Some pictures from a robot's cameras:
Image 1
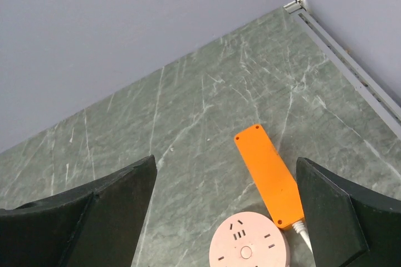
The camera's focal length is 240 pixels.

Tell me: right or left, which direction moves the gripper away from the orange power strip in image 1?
left
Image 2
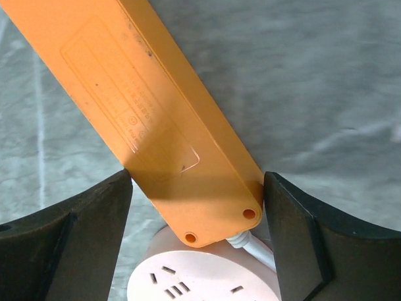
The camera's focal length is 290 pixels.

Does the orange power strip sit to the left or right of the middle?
left
